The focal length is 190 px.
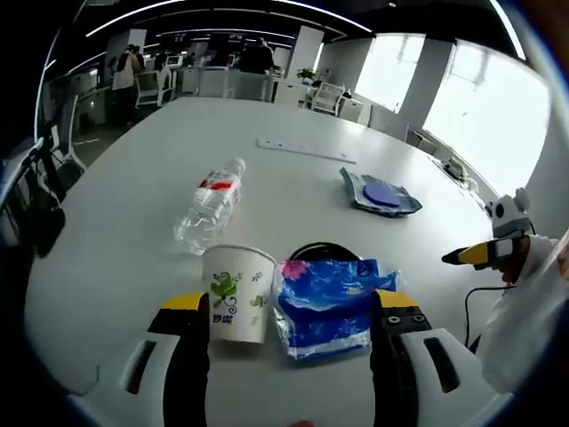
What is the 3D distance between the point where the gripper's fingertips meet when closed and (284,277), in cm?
7.3

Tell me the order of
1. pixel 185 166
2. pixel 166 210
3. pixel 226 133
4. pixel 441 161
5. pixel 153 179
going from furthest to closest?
1. pixel 441 161
2. pixel 226 133
3. pixel 185 166
4. pixel 153 179
5. pixel 166 210

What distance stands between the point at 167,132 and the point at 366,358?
26.23 inches

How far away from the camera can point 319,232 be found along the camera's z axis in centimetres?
28.7

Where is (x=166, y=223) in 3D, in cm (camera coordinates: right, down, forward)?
(-17.7, 1.8, 22.7)

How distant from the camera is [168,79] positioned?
1.894 meters

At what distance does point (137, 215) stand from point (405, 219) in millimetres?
532

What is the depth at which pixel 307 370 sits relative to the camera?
0.140 meters

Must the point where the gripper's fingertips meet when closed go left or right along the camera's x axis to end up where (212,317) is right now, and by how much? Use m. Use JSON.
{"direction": "left", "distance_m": 0.060}

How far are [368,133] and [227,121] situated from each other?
0.750 metres

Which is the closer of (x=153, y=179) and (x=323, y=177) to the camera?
(x=153, y=179)

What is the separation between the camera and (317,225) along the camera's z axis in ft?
0.978

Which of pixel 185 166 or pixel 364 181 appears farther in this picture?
pixel 364 181

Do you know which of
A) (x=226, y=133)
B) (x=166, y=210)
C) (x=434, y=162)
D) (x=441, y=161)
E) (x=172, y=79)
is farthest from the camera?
(x=172, y=79)

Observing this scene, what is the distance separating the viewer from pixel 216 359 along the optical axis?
12.8 cm

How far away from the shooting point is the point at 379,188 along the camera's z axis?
42.4 cm

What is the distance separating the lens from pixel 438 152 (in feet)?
6.012

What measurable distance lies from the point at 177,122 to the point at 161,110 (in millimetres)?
232

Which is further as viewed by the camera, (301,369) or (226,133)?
(226,133)

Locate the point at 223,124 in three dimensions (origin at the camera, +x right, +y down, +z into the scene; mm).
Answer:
(-214, -280, 534)

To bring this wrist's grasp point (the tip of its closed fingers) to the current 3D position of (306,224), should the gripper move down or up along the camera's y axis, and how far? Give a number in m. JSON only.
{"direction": "up", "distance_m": 0.029}

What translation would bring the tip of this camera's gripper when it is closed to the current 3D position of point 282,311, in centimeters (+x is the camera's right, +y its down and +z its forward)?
(-0.4, 3.8, 2.3)

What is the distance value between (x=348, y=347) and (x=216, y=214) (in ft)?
0.668

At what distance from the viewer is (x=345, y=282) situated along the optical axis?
19.6cm

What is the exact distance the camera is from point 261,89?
920 mm

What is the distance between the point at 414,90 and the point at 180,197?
344.5 cm

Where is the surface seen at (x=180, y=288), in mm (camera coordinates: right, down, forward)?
(-123, 87, 171)
